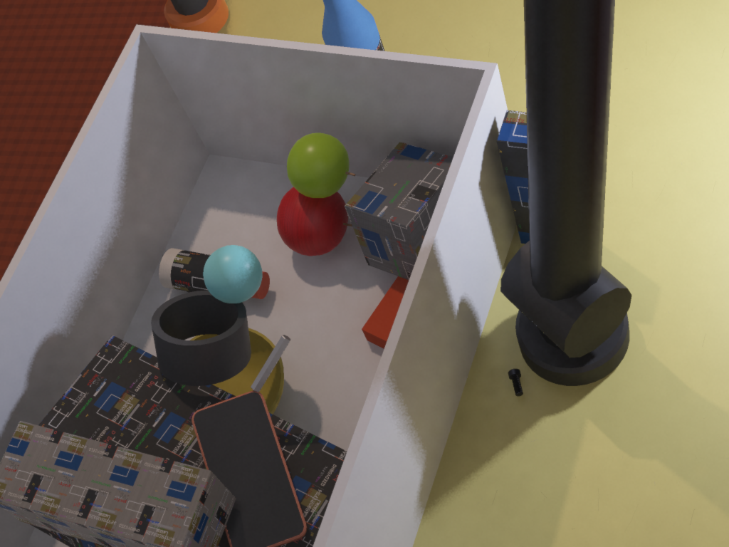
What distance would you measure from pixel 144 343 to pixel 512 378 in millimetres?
413

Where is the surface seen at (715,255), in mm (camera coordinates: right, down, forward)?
(357, -18, 1262)

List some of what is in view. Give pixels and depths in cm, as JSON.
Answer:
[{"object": "box", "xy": [398, 207], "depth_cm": 123.8}]

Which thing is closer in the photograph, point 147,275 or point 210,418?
point 210,418

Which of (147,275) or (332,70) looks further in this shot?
(147,275)

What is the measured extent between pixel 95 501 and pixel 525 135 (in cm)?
51.1

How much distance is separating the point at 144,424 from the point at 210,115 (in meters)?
0.399

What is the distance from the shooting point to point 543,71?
91.3 centimetres

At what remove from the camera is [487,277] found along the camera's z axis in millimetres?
1264

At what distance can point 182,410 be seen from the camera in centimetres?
118.6

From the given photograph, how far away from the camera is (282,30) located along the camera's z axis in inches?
61.86

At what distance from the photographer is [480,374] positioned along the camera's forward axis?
1.255m

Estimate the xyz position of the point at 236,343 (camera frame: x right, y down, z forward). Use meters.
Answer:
(-0.121, 0.067, 1.180)

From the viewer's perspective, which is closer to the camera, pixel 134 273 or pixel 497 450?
pixel 497 450

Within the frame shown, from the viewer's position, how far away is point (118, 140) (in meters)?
1.305

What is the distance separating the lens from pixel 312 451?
45.60 inches

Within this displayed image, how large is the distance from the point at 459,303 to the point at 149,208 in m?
0.397

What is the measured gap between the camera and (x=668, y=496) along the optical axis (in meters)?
1.145
